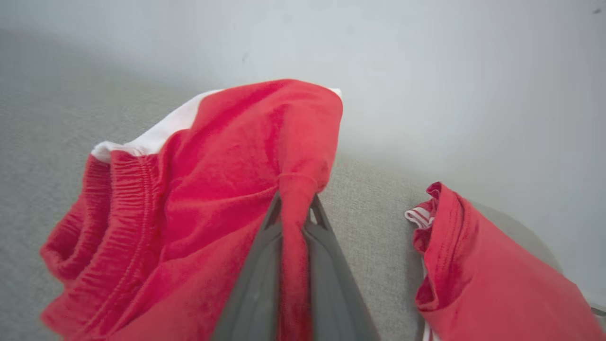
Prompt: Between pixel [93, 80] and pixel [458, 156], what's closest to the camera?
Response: Pixel [93, 80].

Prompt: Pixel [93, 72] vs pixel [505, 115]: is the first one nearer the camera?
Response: Yes.

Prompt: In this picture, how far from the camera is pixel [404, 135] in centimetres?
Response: Approximately 39.1 centimeters.

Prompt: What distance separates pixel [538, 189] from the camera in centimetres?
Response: Approximately 39.1 centimeters.

